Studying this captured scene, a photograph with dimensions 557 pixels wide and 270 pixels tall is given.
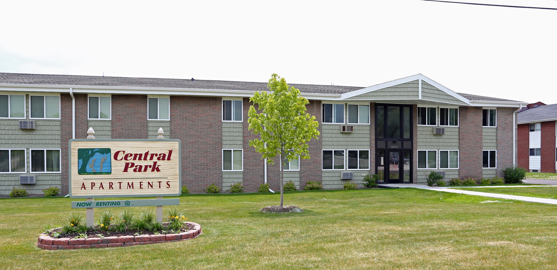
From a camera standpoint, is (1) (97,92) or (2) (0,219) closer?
(2) (0,219)

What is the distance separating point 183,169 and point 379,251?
573 inches

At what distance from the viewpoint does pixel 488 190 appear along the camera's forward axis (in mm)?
19406

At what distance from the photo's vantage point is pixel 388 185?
22.7 metres

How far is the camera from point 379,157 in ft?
76.7

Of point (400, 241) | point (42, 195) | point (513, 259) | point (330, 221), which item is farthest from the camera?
point (42, 195)

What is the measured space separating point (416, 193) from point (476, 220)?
878 cm

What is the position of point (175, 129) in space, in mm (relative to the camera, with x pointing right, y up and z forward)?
(-5240, 283, 20062)

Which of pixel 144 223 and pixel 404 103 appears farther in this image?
pixel 404 103

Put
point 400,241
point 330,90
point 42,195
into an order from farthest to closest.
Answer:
point 330,90 > point 42,195 > point 400,241

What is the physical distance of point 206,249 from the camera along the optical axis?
7.10 metres

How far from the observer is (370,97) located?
22.0m

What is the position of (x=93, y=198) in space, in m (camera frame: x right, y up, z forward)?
(-3.98, -1.37, 8.49)

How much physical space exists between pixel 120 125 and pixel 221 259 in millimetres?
15015

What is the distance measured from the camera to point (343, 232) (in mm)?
8531

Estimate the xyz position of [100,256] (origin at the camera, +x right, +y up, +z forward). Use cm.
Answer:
(-300, -204, 666)

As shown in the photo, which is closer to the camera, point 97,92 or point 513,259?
point 513,259

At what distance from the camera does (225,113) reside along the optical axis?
68.6ft

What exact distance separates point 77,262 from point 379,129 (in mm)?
19447

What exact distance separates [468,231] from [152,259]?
6.57m

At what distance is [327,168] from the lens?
22.1 meters

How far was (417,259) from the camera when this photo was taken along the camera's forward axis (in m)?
6.41

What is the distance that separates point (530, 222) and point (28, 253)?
10798 millimetres
